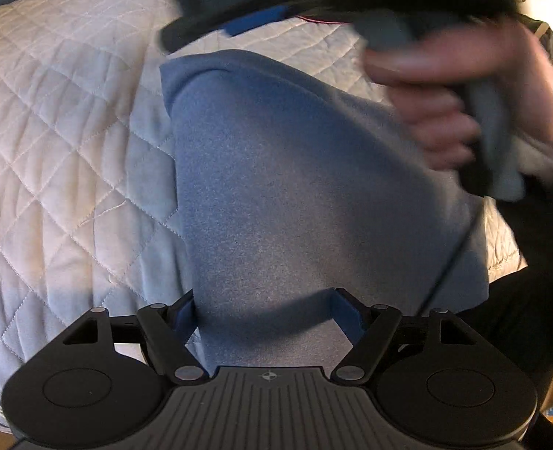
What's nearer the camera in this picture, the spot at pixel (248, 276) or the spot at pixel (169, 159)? the spot at pixel (248, 276)
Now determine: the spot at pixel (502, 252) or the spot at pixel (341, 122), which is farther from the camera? the spot at pixel (502, 252)
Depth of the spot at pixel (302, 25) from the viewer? 35.8 cm
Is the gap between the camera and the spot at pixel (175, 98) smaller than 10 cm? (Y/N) N
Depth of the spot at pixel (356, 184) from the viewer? 16.1 cm
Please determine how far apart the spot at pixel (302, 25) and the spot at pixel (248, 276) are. 42.4 cm
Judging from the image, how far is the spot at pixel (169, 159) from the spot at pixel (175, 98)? 5.3 cm
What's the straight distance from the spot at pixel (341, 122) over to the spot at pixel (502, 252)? 46.8 cm
